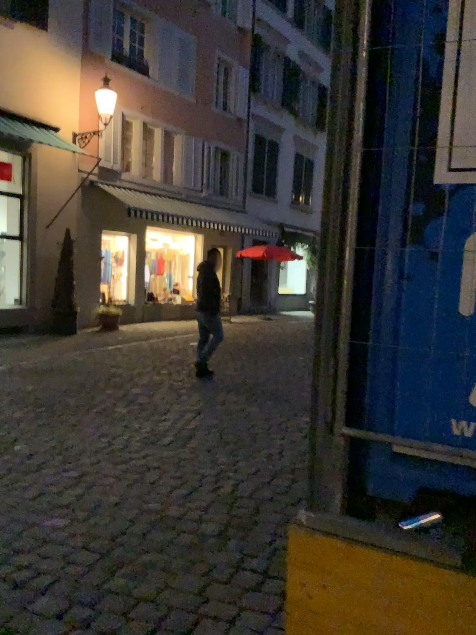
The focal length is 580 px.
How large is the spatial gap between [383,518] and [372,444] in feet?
0.82

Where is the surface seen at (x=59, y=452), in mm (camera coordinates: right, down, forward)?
(-1316, 994, 4300)

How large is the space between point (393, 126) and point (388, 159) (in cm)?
10

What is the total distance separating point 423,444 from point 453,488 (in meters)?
0.15

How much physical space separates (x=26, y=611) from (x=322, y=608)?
4.04 feet

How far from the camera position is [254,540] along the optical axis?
115 inches

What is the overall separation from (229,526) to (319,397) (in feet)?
4.76

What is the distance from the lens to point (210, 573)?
2.61m

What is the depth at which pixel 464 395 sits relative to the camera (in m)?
1.78

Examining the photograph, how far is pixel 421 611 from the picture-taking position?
172 centimetres

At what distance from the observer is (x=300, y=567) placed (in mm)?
1898

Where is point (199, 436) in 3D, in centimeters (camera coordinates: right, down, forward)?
(-31, 96, 470)

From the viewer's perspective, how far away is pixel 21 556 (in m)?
2.79

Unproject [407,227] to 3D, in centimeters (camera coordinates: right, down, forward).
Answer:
(54, -29, 184)

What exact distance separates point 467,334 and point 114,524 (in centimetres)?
219

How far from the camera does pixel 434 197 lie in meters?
1.79

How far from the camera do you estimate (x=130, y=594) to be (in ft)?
8.03

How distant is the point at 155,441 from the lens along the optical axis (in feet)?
15.0
